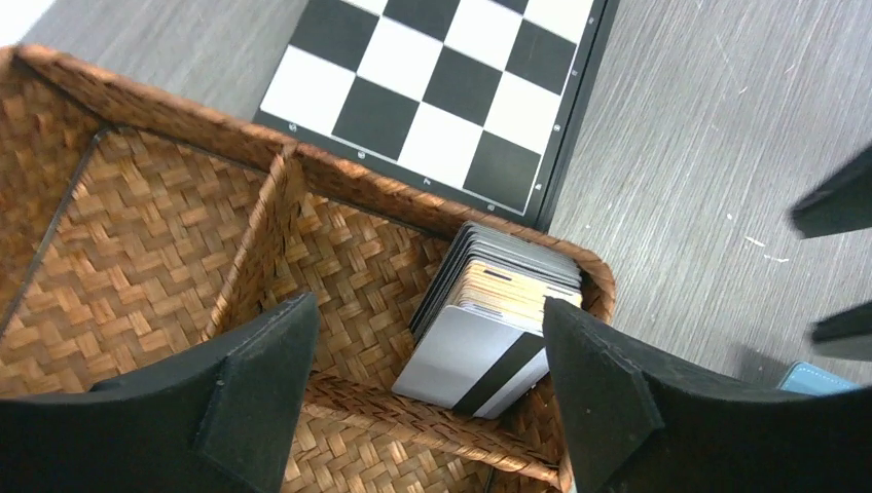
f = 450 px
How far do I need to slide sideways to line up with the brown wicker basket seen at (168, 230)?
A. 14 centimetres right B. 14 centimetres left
B
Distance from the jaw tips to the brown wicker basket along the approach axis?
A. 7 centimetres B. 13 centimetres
A
